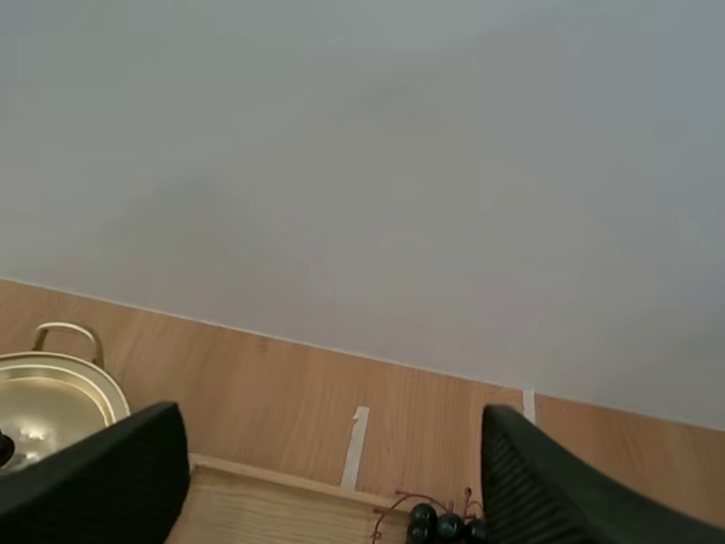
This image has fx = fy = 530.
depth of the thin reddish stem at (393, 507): 410 mm
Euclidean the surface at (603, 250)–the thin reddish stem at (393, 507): 259 mm
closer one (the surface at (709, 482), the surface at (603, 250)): The surface at (603, 250)
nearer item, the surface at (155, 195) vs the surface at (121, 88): The surface at (121, 88)
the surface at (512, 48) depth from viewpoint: 316 mm
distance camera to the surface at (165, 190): 446 mm
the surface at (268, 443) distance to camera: 471 mm
